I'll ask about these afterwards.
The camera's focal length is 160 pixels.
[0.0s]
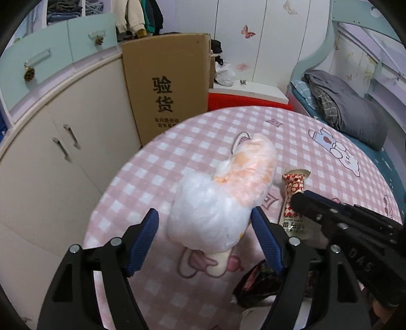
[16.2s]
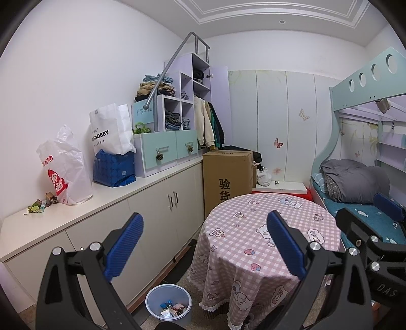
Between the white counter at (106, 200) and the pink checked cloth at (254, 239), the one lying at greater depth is the white counter.
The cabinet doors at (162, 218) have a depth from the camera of 100.6 cm.
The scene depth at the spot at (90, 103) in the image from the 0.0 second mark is 49.4 cm.
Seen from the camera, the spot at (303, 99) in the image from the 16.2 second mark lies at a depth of 152.5 cm.
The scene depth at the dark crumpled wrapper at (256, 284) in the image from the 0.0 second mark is 8.9 cm.
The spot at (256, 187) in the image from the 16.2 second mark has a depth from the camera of 173.8 cm.
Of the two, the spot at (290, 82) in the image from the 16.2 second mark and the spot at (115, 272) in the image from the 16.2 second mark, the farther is the spot at (290, 82) in the image from the 16.2 second mark.
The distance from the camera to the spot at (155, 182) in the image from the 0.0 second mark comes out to 16.2 cm.
